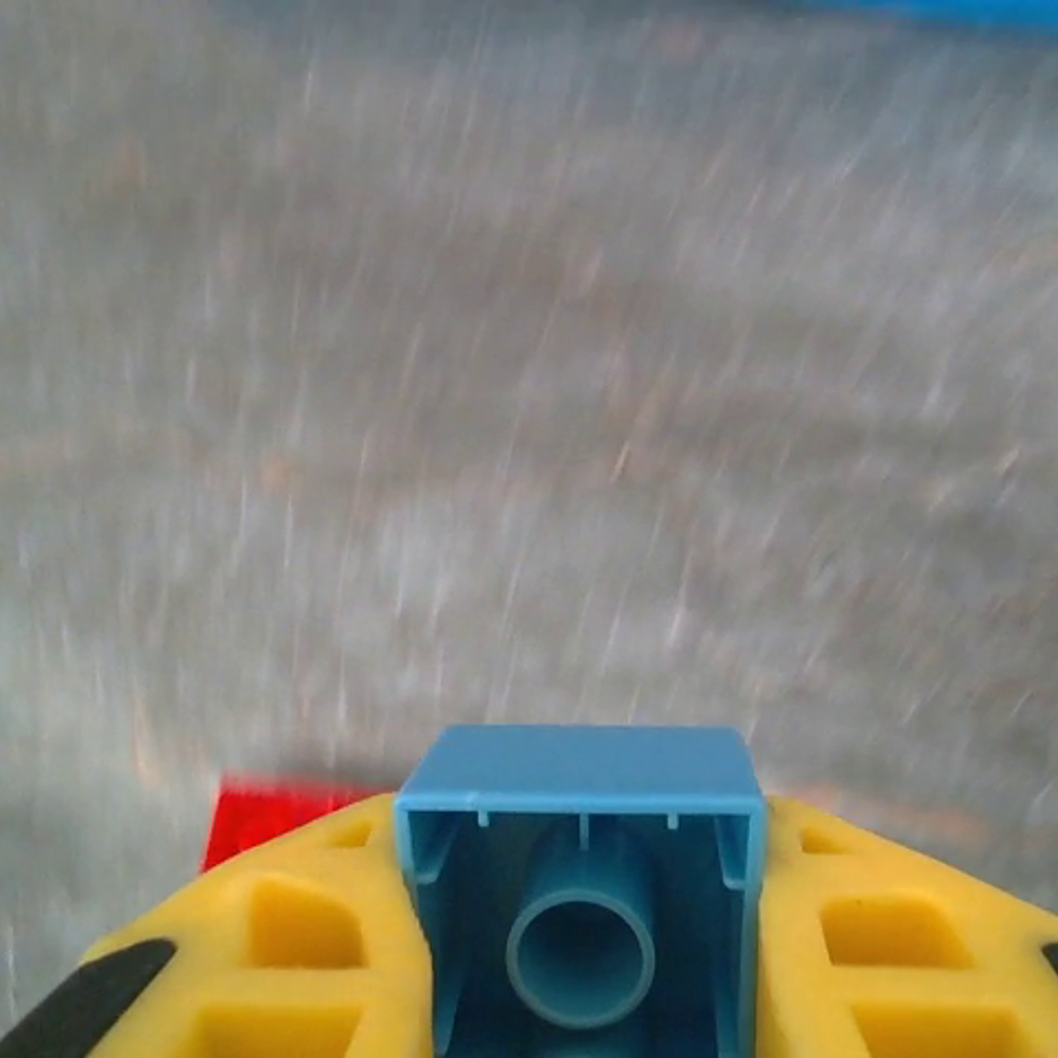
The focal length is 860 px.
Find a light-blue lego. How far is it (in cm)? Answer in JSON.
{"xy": [583, 860], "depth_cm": 7.6}
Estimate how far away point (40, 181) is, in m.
0.379
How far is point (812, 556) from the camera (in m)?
0.234
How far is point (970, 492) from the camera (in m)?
0.228
